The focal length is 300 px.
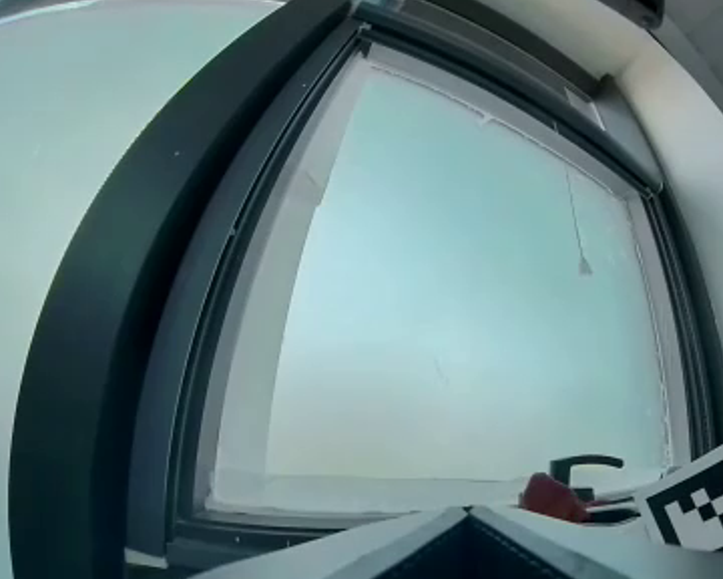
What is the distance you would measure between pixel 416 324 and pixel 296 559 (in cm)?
30.8

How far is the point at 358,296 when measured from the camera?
1.179ft

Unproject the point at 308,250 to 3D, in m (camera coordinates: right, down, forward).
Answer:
(-0.062, -0.046, 0.374)

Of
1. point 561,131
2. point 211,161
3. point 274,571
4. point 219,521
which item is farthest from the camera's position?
point 561,131

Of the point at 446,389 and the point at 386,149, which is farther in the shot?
the point at 386,149

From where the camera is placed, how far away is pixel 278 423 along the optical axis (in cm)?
28.4

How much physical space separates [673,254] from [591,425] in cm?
50.8

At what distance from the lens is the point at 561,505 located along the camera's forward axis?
17.1 centimetres

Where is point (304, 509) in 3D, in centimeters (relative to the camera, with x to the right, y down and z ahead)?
(-6.7, 20.2, 24.9)

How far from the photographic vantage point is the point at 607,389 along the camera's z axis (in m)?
0.373

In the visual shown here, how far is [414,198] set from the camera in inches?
17.58

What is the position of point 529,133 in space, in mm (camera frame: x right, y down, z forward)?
(345, -370, 603)

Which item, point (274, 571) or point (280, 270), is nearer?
point (274, 571)

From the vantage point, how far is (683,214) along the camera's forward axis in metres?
0.534

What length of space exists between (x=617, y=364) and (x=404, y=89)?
661 millimetres

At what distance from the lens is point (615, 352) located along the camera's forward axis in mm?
411

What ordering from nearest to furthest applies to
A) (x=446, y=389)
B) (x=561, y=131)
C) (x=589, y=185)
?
(x=446, y=389)
(x=561, y=131)
(x=589, y=185)

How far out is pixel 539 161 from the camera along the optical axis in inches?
23.15

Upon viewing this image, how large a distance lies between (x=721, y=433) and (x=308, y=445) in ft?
2.434

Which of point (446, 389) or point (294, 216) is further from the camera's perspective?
point (294, 216)

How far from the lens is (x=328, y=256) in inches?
14.79

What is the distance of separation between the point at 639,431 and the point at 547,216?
17.71 inches

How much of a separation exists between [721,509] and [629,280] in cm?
63.9
